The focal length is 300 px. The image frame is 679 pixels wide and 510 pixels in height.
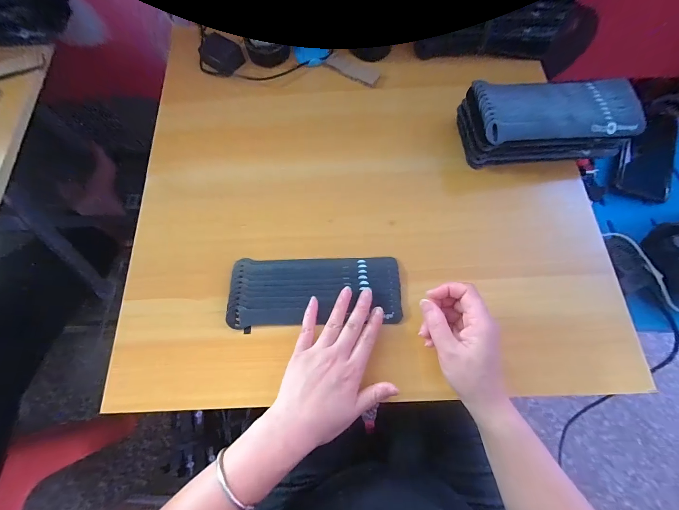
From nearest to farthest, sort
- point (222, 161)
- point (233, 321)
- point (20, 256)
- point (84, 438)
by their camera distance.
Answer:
point (233, 321) → point (222, 161) → point (20, 256) → point (84, 438)

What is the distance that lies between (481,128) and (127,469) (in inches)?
40.86

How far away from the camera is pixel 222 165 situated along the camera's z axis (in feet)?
1.42

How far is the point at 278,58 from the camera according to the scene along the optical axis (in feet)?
1.71

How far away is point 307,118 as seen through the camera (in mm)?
482

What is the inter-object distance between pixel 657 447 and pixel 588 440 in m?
0.18

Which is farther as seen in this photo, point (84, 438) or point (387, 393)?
point (84, 438)

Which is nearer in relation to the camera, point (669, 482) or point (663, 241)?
point (663, 241)

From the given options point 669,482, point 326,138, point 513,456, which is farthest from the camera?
point 669,482

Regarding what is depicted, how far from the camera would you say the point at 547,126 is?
0.38 m

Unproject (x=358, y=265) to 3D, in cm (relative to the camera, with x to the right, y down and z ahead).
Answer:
(2.4, 1.3, 36.6)

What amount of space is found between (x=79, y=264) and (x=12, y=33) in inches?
17.18

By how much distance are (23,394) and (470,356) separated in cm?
72.9

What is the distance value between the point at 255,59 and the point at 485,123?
40.4 cm

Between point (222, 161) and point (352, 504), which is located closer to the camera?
point (352, 504)

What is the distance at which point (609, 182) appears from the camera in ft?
1.81

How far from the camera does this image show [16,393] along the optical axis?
1.668 feet

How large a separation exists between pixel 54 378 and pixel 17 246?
0.849 feet

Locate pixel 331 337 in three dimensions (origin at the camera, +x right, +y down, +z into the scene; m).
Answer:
(-0.008, 0.087, 0.313)

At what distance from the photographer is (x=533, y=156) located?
41.5 cm

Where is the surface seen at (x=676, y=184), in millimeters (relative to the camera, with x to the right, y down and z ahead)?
(636, -134, 558)

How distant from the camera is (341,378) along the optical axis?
0.951 ft

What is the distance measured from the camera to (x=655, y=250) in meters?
0.45
